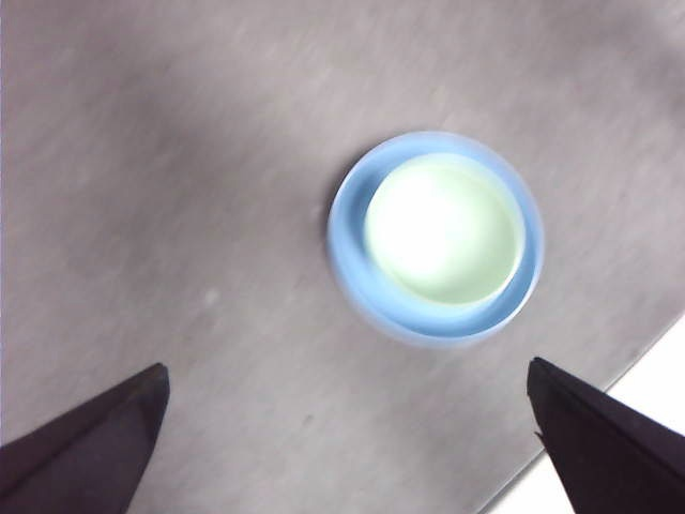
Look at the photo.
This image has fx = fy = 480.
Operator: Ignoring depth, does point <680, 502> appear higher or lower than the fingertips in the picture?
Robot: Lower.
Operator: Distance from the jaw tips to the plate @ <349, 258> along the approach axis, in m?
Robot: Around 0.314 metres.
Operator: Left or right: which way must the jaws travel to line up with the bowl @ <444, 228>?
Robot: Right.
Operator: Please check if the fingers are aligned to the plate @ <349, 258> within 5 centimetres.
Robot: No.
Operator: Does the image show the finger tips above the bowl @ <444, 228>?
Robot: No.
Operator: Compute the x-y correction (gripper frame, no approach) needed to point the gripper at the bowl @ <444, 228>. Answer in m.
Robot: 0.090 metres to the right / 0.067 metres down.
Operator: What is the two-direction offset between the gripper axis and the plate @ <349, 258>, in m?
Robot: 0.002 metres to the left / 0.087 metres down.
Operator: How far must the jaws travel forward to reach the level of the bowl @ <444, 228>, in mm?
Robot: Around 344 millimetres.
